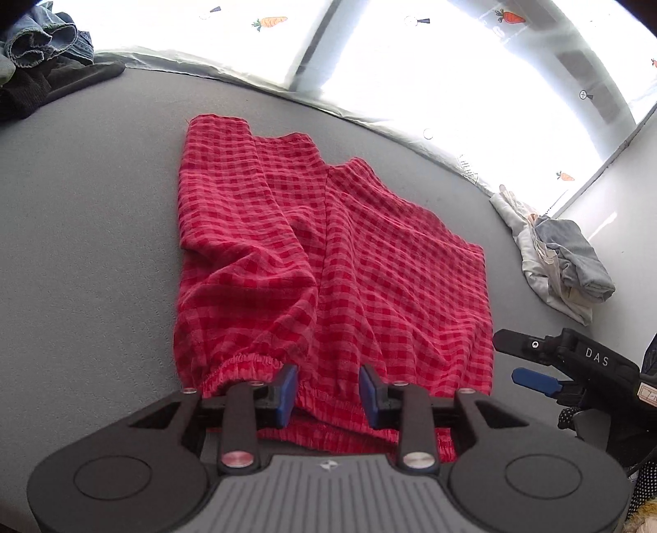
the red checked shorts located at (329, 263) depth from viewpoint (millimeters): 291
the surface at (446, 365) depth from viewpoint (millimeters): 287
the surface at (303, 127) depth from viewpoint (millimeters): 482
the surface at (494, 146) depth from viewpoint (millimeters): 643
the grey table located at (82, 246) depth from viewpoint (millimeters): 204
